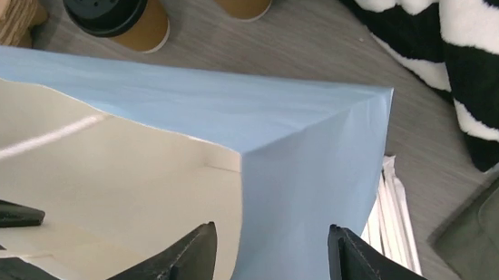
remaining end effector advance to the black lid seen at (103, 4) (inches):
10.7
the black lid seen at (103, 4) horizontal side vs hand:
left
